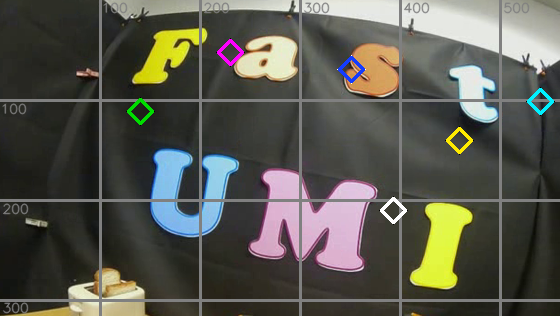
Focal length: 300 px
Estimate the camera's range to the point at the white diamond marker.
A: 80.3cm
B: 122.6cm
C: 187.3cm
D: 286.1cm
A

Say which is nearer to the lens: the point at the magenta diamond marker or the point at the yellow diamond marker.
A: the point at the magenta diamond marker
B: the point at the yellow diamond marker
B

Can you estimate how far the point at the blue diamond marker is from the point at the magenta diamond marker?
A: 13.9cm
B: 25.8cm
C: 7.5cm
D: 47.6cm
D

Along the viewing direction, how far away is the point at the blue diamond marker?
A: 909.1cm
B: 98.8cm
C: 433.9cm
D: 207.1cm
B

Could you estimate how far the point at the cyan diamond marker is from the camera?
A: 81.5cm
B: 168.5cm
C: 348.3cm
A

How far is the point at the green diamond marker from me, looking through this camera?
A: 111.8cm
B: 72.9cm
A

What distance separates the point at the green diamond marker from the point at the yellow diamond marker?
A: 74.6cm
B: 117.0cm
B

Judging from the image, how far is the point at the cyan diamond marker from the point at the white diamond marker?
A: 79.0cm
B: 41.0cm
A

